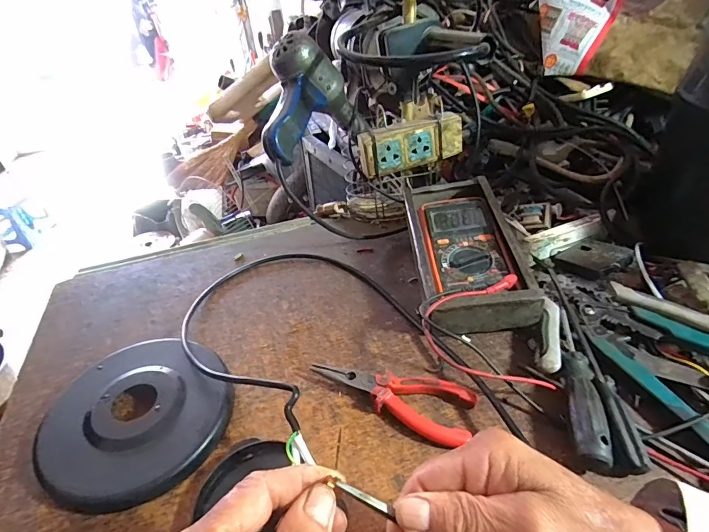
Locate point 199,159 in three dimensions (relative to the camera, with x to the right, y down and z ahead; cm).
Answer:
(-82.7, -56.5, 216.1)

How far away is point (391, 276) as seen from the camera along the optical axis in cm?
50.9

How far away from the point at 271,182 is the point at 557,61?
145.7cm

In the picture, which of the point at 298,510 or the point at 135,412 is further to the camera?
the point at 135,412

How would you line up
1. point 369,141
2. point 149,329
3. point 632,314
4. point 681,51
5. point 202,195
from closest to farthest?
point 632,314 → point 149,329 → point 369,141 → point 681,51 → point 202,195

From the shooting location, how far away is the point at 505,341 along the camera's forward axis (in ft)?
1.389

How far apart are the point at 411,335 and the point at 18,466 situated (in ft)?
1.187

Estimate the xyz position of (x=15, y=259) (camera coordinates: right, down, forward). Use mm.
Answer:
(-1755, -31, 2072)

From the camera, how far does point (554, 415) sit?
13.88 inches

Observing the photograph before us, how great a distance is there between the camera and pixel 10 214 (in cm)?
211.7

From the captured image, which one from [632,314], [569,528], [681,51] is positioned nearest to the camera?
[569,528]

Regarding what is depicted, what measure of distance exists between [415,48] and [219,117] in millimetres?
1239

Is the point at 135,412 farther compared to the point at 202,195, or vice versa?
the point at 202,195

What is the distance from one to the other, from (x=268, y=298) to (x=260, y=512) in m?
0.310

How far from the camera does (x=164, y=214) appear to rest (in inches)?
73.61

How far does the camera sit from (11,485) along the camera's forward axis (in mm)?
318

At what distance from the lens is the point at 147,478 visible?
308 mm

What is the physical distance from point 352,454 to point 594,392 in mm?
201

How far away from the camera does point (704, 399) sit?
355 millimetres

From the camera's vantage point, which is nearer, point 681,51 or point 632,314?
point 632,314

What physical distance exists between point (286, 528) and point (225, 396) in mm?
193

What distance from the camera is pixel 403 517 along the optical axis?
20.6 cm

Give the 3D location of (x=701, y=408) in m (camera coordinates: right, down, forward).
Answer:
(0.289, 0.119, 0.356)
